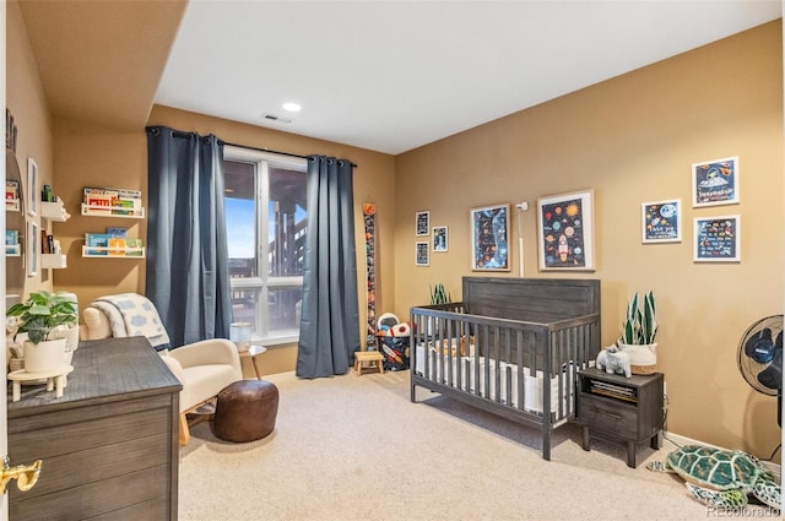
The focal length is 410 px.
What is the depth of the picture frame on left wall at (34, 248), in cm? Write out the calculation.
Opposite edges: (33, 221), (32, 277)
Real span ≈ 27.5 cm
Span in pixels = √((33 - 32)² + (277 - 221)²) = 56 px
Distance from the camera = focal length · real span / span in pixels = 410 · 27.5 / 56 = 201.3 cm
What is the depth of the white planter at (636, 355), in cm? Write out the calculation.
Opposite edges: (618, 346), (657, 346)
Real span ≈ 23.7 cm
Span in pixels = 657 - 618 = 39 px
Distance from the camera = focal length · real span / span in pixels = 410 · 23.7 / 39 = 249.2 cm
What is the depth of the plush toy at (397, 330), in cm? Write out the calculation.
Opposite edges: (385, 331), (410, 331)
Real span ≈ 26.1 cm
Span in pixels = 410 - 385 = 25 px
Distance from the camera = focal length · real span / span in pixels = 410 · 26.1 / 25 = 428.0 cm
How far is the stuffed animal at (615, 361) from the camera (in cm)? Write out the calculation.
Opposite edges: (595, 361), (630, 361)
Real span ≈ 21.9 cm
Span in pixels = 630 - 595 = 35 px
Distance from the camera = focal length · real span / span in pixels = 410 · 21.9 / 35 = 256.5 cm
